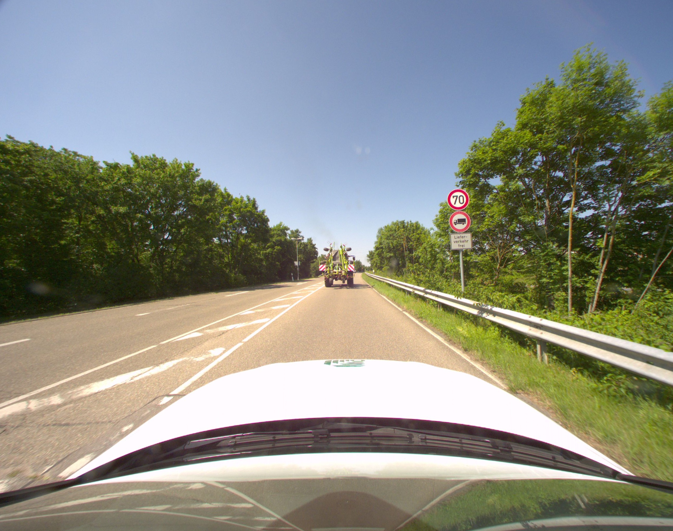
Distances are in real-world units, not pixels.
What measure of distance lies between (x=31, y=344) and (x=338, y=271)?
14372mm

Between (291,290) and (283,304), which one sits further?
(291,290)

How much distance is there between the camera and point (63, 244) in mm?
14017

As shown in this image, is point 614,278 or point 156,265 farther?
point 156,265

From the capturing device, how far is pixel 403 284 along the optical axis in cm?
1235

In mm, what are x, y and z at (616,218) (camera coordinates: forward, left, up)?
(11132, -12171, 1969)

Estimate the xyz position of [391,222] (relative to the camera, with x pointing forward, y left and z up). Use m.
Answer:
(46.48, -9.34, 7.61)

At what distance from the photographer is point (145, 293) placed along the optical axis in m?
18.5

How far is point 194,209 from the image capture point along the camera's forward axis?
1996 centimetres

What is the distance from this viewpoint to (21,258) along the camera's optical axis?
48.8 feet

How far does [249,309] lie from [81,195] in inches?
500

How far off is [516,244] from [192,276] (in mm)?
27068

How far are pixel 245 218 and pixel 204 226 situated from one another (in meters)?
9.08

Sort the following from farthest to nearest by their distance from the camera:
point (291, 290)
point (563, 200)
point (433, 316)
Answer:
point (291, 290) > point (563, 200) > point (433, 316)

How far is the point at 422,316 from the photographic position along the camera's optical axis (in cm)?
715

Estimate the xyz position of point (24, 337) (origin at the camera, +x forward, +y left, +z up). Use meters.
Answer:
(6.11, 7.69, -1.75)

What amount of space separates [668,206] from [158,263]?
91.7 ft

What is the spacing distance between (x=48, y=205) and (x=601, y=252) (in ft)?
79.4

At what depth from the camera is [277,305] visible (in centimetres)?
1045

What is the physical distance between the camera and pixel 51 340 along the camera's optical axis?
570cm

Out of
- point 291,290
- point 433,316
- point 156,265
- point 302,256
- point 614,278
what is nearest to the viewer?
point 433,316

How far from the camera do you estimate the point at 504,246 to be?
17.0 metres

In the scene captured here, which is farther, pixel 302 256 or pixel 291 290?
pixel 302 256
